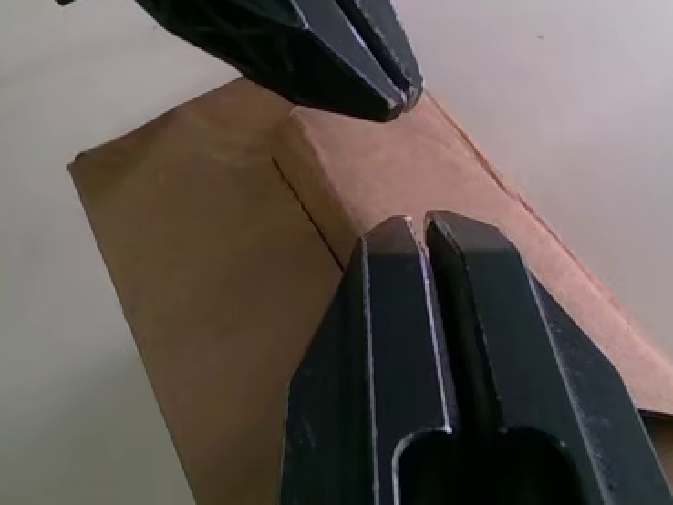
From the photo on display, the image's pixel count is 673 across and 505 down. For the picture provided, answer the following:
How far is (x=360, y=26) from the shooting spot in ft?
0.35

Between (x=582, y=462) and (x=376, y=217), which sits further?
(x=376, y=217)

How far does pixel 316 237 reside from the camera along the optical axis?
11.6cm

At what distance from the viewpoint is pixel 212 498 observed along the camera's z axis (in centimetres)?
9.8

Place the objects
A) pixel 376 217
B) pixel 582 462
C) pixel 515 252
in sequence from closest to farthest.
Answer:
pixel 582 462
pixel 515 252
pixel 376 217

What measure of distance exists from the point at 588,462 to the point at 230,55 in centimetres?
8.4

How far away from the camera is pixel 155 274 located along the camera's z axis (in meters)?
0.12

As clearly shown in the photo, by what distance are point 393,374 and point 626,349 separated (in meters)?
0.05

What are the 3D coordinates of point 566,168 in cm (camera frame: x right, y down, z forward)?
(6.2, -2.2, 18.9)

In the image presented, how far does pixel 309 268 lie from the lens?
0.11 meters

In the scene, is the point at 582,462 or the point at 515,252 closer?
the point at 582,462

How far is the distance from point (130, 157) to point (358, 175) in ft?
0.14

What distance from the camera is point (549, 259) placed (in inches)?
4.38

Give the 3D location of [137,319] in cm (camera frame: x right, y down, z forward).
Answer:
(-3.2, 1.1, 11.7)

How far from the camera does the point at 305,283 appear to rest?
11.2cm

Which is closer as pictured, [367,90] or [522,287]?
[522,287]

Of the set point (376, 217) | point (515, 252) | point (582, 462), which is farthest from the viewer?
point (376, 217)

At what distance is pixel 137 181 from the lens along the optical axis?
0.13 meters

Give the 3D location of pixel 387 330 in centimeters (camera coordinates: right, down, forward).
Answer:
(0.5, 0.7, 6.9)

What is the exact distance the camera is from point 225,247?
0.12 meters

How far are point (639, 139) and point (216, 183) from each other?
12.4 cm

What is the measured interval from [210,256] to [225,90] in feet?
0.11
